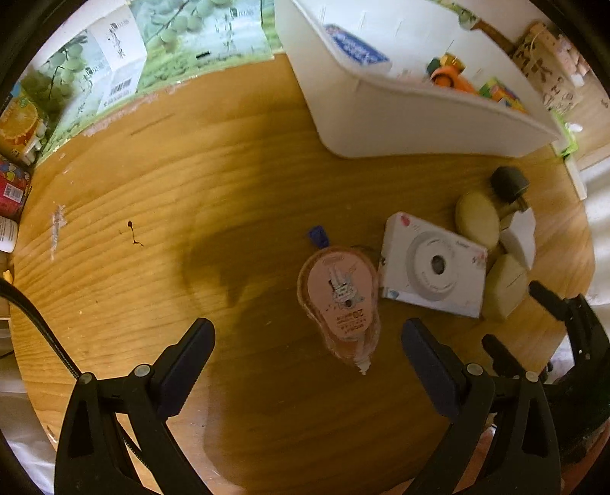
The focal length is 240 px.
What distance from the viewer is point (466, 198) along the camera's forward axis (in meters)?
0.156

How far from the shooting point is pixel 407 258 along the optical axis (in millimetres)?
133

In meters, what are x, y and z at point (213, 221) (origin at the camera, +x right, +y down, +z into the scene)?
(-0.061, -0.022, 0.145)

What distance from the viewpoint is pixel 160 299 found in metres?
0.133

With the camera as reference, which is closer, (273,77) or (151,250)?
(151,250)

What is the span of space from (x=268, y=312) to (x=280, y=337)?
1.8 cm

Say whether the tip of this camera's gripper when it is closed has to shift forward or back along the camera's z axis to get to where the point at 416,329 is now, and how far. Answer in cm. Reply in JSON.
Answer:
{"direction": "back", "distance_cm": 3.8}

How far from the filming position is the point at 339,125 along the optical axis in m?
0.123

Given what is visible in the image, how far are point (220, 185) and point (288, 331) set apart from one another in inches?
4.21

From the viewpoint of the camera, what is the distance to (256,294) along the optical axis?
0.141 meters

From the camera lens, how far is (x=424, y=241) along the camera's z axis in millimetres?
135

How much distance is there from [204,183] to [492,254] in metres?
0.250

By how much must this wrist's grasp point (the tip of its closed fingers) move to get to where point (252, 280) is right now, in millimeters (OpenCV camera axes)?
(-33, -19, 12)

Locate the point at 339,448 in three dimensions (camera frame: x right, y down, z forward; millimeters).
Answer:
(25, 143, 128)

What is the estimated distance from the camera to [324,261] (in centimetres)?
13.0

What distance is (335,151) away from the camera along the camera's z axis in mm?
153

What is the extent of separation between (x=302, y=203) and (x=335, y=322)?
7.9 cm

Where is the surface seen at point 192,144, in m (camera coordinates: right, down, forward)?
(-0.088, -0.086, 0.152)

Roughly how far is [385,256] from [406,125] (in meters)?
0.083

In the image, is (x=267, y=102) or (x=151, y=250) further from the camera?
(x=267, y=102)

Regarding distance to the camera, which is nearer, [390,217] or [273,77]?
[390,217]

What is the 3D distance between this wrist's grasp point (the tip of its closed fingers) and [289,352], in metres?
0.029

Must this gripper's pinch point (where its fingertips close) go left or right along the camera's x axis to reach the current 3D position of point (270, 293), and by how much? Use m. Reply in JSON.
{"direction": "left", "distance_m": 0.022}

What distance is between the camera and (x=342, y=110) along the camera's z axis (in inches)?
4.31

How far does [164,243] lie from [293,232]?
89 mm
